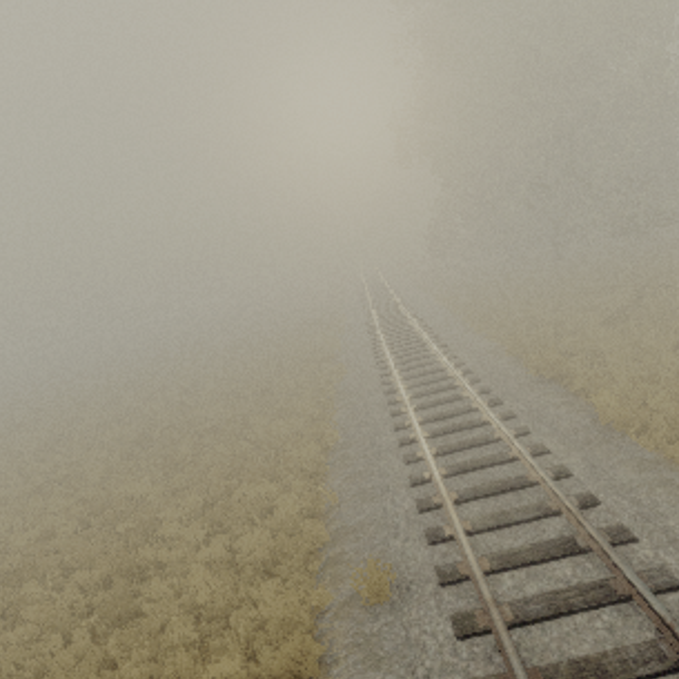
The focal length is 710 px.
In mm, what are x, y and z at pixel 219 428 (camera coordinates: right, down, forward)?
(-3776, 2844, 21998)

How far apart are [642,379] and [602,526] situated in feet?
23.2

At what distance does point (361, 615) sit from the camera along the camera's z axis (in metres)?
9.00

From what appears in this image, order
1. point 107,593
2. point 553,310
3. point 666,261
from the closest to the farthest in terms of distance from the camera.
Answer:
point 107,593 → point 553,310 → point 666,261

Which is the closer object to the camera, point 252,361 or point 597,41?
point 252,361

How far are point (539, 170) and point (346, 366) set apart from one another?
16.0 m

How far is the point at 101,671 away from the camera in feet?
32.0

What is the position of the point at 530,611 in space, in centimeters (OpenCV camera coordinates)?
(212, 304, 782)

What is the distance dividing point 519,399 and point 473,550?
772 cm

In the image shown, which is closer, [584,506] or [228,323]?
[584,506]

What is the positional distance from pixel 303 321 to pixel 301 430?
26233 millimetres

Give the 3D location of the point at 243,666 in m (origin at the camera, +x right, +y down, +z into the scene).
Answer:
(-1.29, 4.42, 9.28)

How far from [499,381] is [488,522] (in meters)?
8.46

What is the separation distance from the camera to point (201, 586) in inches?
446

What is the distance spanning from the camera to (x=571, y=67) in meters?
33.0

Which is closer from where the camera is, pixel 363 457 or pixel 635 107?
pixel 363 457

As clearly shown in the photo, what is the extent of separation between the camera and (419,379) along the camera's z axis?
20632mm

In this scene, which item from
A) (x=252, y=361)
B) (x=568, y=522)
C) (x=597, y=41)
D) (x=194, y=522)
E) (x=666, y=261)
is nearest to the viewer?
(x=568, y=522)

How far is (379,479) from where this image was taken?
13721 millimetres
